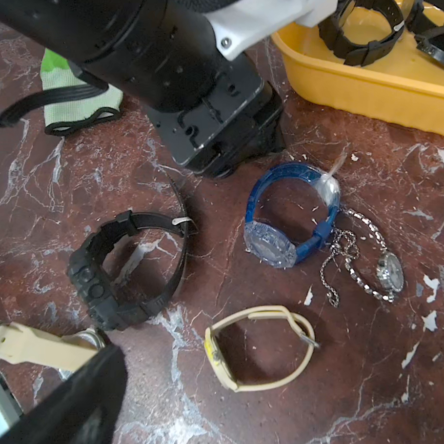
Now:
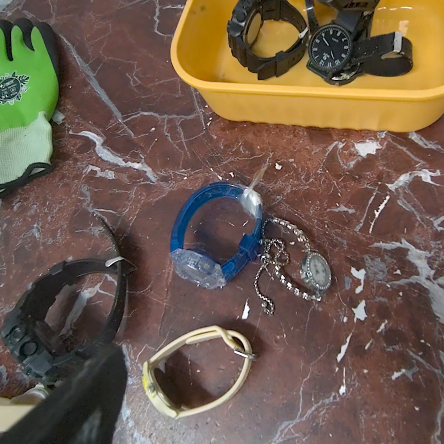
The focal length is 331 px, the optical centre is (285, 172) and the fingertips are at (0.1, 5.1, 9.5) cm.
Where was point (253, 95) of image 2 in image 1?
[348, 78]
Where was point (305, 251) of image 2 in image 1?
[378, 249]
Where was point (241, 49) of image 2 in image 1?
[335, 30]
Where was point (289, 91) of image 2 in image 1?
[390, 81]
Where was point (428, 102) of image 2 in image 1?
out of view
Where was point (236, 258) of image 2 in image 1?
[310, 242]
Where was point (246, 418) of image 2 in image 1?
[300, 405]
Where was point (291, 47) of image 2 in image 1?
[385, 38]
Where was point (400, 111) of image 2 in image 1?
out of view
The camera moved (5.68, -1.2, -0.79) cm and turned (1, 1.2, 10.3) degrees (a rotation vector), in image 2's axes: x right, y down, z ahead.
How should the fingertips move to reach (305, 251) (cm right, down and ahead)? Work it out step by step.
Match in image 1: (378, 249)
Lens distortion: small
Corrected for the turn = (378, 249) rotated by (-1, -1.2, -10.3) degrees = (384, 237)
Disparity in x = 384 − 305 = 79 px
Pixels from centre = 384 − 285 = 99 px
Depth = (focal length × move right − pixels from centre × move ahead) ÷ disparity = (331 × 5.68 − 99 × (-0.79)) ÷ 79 = (1880.08 − (-78.21)) ÷ 79 = 1958.29 ÷ 79 = 24.8 cm
Right of the camera ≈ 1.5 cm
Down from the camera ≈ 5.5 cm
Offset = (right, down, depth) − fingertips = (1.5, 5.5, 24.8) − (0.1, 5.1, 9.5) = (1.4, 0.4, 15.3) cm
Is that point where the fingertips would close? no
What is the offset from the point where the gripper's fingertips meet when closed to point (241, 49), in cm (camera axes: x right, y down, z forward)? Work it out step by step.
Match in image 1: (335, 30)
Lens distortion: small
Corrected for the turn = (335, 30) rotated by (-1, -1.2, -10.3) degrees = (302, 31)
Disparity in x = 302 − 241 = 61 px
Pixels from centre = 302 − 285 = 17 px
Depth = (focal length × move right − pixels from centre × move ahead) ÷ disparity = (331 × 5.68 − 17 × (-0.79)) ÷ 61 = (1880.08 − (-13.43)) ÷ 61 = 1893.51 ÷ 61 = 31.0 cm
Right of the camera ≈ -4.1 cm
Down from the camera ≈ -10.8 cm
Offset = (right, down, depth) − fingertips = (-4.1, -10.8, 31.0) − (0.1, 5.1, 9.5) = (-4.2, -15.9, 21.5) cm
Is that point where the fingertips would close? no
